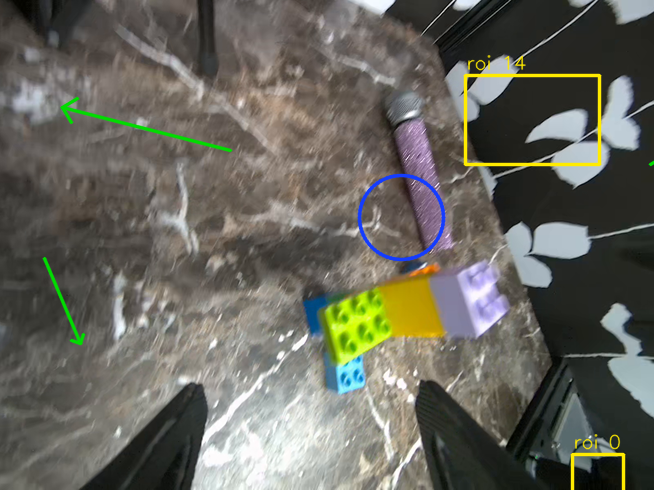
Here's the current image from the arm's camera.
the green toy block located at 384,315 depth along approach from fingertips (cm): 7.9
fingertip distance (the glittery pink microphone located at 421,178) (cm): 36.5
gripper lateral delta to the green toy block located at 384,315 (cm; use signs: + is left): -5.2
